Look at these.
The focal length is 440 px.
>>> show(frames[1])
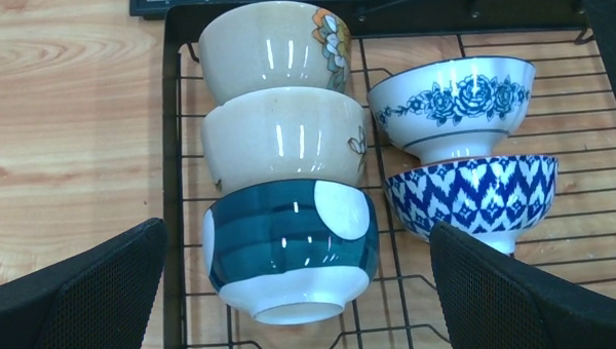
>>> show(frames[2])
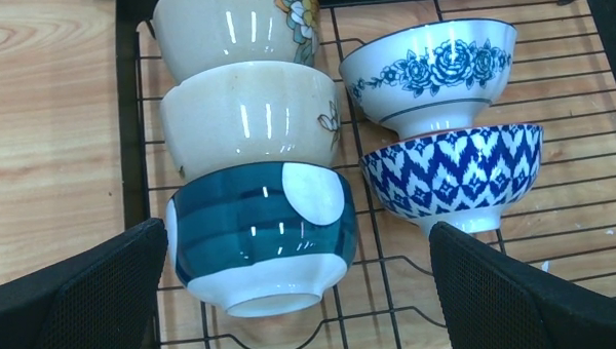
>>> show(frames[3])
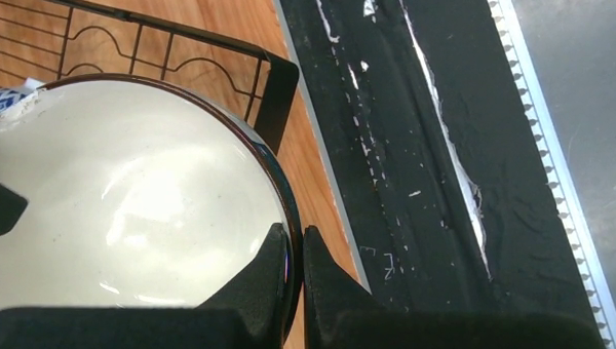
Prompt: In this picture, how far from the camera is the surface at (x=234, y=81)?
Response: 14.3 inches

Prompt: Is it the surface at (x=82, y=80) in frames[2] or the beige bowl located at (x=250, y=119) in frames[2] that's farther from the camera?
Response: the surface at (x=82, y=80) in frames[2]

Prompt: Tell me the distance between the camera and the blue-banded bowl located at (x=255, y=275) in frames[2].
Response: 8.7 inches

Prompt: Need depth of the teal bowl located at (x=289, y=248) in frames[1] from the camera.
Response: 9.3 inches

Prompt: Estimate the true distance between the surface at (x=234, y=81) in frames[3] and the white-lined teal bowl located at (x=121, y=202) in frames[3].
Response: 8.6 inches

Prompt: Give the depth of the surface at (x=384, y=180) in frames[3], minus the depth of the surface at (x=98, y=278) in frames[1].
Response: 9.7 inches

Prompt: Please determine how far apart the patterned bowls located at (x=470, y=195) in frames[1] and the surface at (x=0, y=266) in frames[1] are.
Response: 13.8 inches

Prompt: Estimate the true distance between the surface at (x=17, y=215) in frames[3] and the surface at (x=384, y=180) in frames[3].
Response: 10.1 inches

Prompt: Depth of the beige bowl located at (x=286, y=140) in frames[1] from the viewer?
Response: 10.2 inches

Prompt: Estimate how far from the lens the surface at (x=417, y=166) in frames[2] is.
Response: 9.9 inches

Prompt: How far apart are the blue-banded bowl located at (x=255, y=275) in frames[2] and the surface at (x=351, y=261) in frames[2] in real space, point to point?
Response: 2.4 inches

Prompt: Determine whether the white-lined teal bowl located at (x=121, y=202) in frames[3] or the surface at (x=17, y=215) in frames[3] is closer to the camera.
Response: the surface at (x=17, y=215) in frames[3]

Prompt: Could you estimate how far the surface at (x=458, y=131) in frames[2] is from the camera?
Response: 9.5 inches

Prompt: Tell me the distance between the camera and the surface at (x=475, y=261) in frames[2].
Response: 4.5 inches

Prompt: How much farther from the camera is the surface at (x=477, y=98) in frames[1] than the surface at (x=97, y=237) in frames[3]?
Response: 4.5 inches

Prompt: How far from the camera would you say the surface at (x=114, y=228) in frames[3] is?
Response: 6.5 inches

